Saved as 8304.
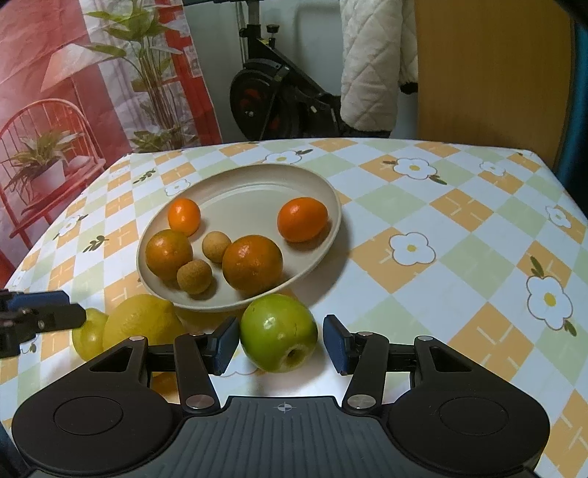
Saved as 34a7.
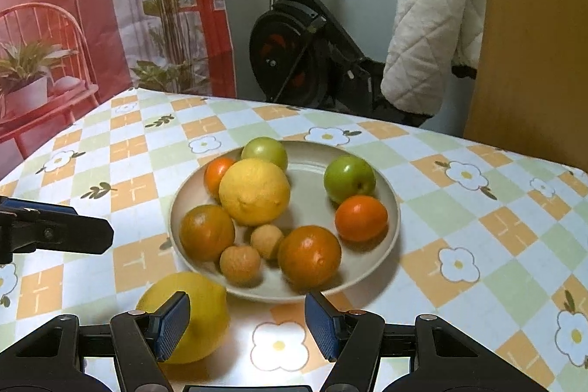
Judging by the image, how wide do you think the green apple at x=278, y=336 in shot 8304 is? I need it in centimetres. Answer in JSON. {"result_cm": 4.0}
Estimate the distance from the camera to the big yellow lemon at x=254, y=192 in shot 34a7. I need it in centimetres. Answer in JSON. {"result_cm": 24.3}
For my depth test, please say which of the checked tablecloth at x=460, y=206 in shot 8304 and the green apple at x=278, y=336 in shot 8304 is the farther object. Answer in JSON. {"result": "checked tablecloth"}
